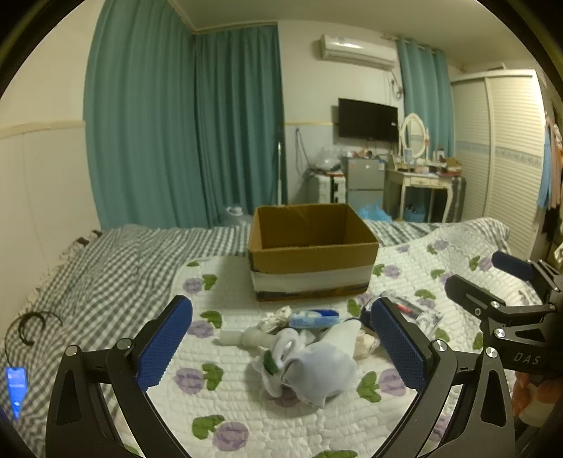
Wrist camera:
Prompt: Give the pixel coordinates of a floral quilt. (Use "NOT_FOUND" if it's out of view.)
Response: (246, 416)

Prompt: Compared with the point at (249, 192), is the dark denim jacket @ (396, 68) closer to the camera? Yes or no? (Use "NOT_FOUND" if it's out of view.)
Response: NOT_FOUND

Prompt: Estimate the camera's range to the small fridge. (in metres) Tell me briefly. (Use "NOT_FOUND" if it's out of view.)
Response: Its depth is about 1.86 m.

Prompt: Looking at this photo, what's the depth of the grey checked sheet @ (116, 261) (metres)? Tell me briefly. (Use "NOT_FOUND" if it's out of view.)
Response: Roughly 0.41 m.

